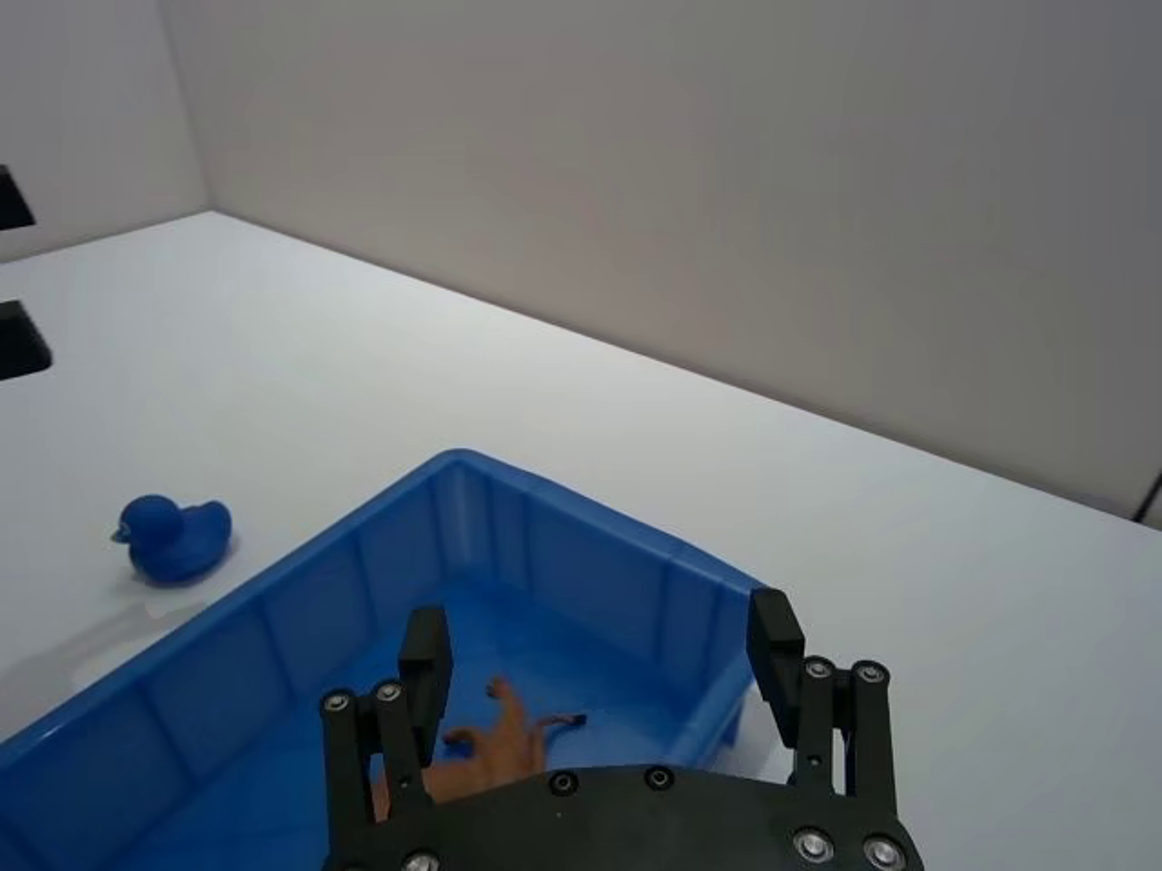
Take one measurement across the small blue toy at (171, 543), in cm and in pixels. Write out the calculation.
True span ≈ 4.3 cm
Edges: (167, 586), (175, 502)
Span in pixels = √((175 − 167)² + (586 − 502)²) = 84 px
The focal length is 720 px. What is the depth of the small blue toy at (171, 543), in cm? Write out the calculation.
Distance = focal length × true span ÷ span in pixels = 720 × 4.3 ÷ 84 = 36.9 cm
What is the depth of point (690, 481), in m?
0.443
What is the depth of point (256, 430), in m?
0.482
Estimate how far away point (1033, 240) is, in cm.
39.0
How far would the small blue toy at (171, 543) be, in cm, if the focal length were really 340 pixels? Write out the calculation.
Distance = focal length × true span ÷ span in pixels = 340 × 4.3 ÷ 84 = 17.4 cm
